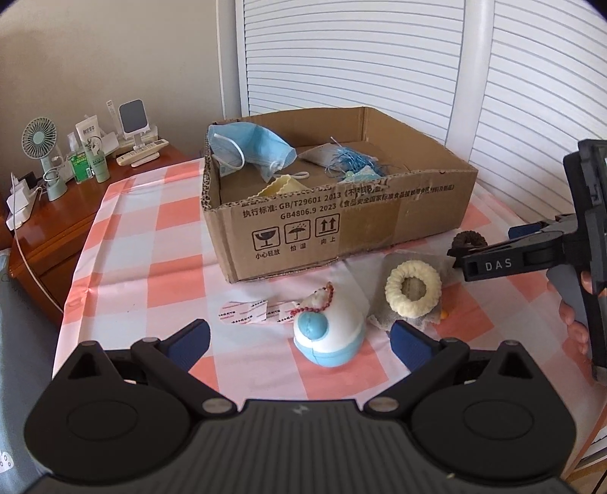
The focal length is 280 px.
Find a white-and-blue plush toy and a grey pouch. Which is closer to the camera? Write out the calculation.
White-and-blue plush toy: pixel (329, 336), depth ≈ 15.8 cm
Grey pouch: pixel (382, 316), depth ≈ 20.4 cm
Compare the depths: 15.8 < 20.4
Closer to the camera: white-and-blue plush toy
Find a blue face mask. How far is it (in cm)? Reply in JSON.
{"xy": [237, 143], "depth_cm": 31.4}
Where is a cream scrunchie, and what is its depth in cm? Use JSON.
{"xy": [408, 307], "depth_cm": 18.5}
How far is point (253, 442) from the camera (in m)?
0.04
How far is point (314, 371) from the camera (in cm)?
18.3
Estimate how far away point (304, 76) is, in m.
0.66
